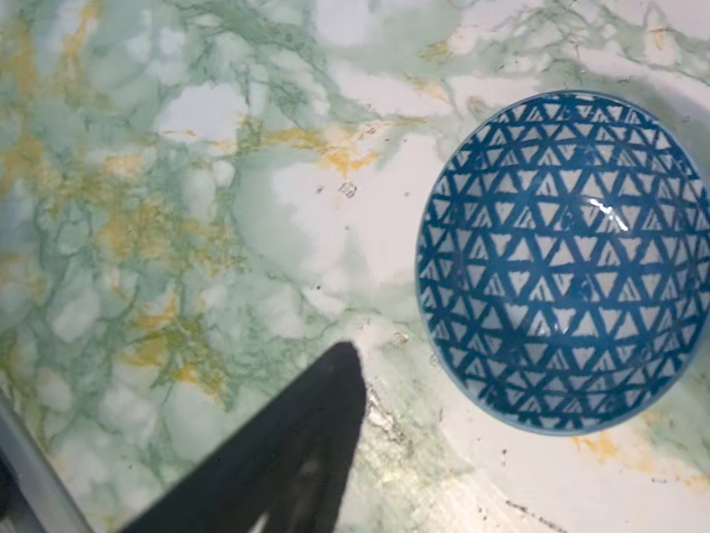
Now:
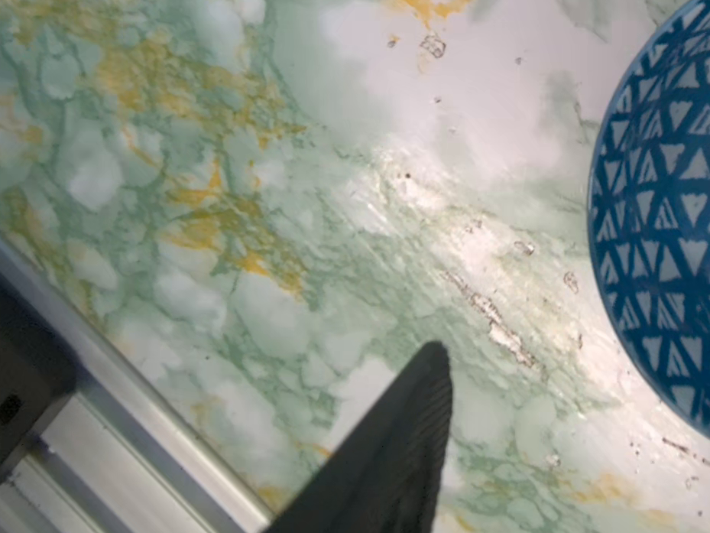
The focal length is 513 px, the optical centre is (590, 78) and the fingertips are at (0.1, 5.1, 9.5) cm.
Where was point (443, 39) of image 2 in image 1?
[355, 184]
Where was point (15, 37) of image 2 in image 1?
[47, 211]
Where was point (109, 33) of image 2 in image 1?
[118, 202]
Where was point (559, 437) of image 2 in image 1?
[419, 510]
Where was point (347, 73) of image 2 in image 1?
[284, 215]
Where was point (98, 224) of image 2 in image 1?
[69, 353]
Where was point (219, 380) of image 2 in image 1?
[136, 488]
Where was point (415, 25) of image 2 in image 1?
[336, 176]
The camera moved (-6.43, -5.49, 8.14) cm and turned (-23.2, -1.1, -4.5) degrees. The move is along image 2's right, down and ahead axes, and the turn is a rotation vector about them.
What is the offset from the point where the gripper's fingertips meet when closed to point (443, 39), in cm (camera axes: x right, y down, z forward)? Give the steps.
In image 1: (355, 184)
Lens distortion: small, but non-square pixels can throw off triangulation
Depth ≈ 18.6 cm
Right of the camera = (x − centre x) × depth / focal length = (443 − 590) × 18.6 / 513 = -5.3 cm
Down from the camera = (y − centre y) × depth / focal length = (39 − 78) × 18.6 / 513 = -1.4 cm
Offset = (right, down, depth) − fingertips = (-5.3, -1.4, 18.6) − (0.1, 5.1, 9.5) = (-5.4, -6.5, 9.1) cm
If I closed now, would that point be between the fingertips? no
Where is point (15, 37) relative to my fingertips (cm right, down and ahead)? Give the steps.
In image 1: (47, 211)
Lens distortion: small, but non-square pixels can throw off triangulation
Depth ≈ 19.1 cm
Right of the camera ≈ -21.6 cm
Down from the camera ≈ -1.4 cm
Offset = (right, down, depth) − fingertips = (-21.6, -1.4, 19.1) − (0.1, 5.1, 9.5) = (-21.7, -6.5, 9.6) cm
If I closed now, would that point be between the fingertips? no
